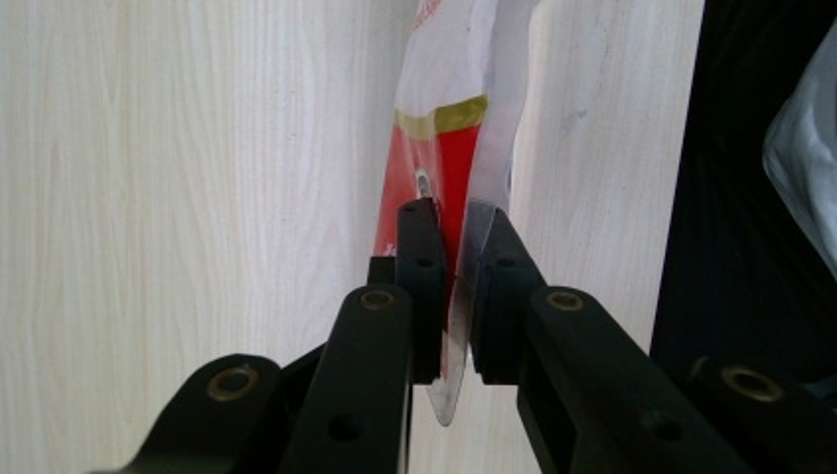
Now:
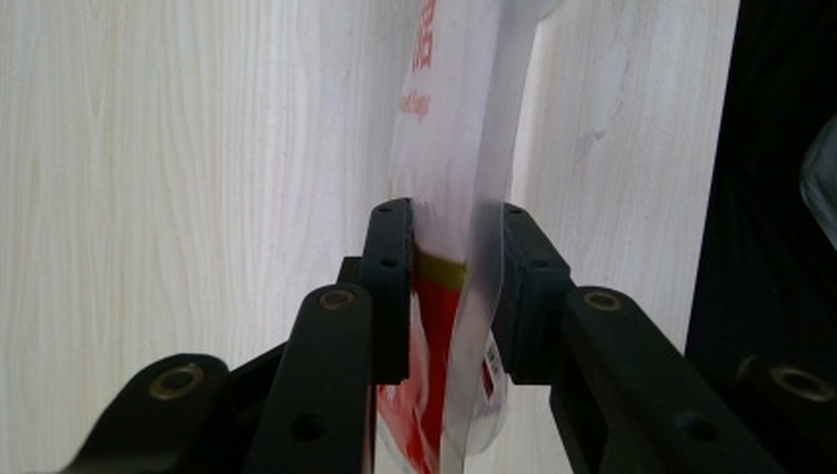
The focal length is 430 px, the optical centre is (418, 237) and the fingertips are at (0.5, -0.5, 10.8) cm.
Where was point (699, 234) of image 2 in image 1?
[670, 201]
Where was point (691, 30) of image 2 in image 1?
[663, 18]
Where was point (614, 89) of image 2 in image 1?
[595, 72]
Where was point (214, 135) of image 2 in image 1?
[226, 118]
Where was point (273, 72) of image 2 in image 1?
[281, 57]
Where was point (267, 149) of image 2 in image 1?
[277, 130]
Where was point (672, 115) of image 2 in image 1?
[646, 95]
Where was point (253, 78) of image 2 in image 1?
[263, 63]
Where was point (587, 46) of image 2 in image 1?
[571, 32]
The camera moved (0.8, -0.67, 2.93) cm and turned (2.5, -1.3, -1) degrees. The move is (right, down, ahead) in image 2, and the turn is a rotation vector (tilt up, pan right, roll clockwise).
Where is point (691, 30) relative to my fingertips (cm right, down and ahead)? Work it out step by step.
Match in image 1: (663, 18)
Lens distortion: small
Corrected for the turn = (663, 18) rotated by (-2.5, 1.3, 1) degrees = (674, 43)
Shift in x = 674 - 691 = -17 px
Pixels from centre = 674 - 418 = 256 px
Depth = (focal length * move right - pixels from centre * move ahead) / shift = (430 * 0.8 - 256 * 2.93) / (-17) = (344 - 750.08) / (-17) = -406.08 / (-17) = 23.9 cm
Right of the camera ~ 15.4 cm
Down from the camera ~ -11.6 cm
From the fingertips = (right, down, depth) - fingertips = (15.4, -11.6, 23.9) - (0.5, -0.5, 10.8) = (14.9, -11.1, 13.1) cm
Between the fingers? no
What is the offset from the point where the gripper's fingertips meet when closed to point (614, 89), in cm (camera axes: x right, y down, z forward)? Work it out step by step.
Match in image 1: (595, 72)
Lens distortion: small
Corrected for the turn = (595, 72) rotated by (-2.5, 1.3, 1) degrees = (606, 95)
Shift in x = 606 - 614 = -8 px, too small to triangulate
Estimated depth ~ 25.8 cm
Right of the camera = (x - centre x) * depth / focal length = (614 - 418) * 25.8 / 430 = 11.8 cm
Down from the camera = (y - centre y) * depth / focal length = (89 - 237) * 25.8 / 430 = -8.9 cm
From the fingertips = (right, down, depth) - fingertips = (11.8, -8.9, 25.8) - (0.5, -0.5, 10.8) = (11.3, -8.4, 15.0) cm
Between the fingers? no
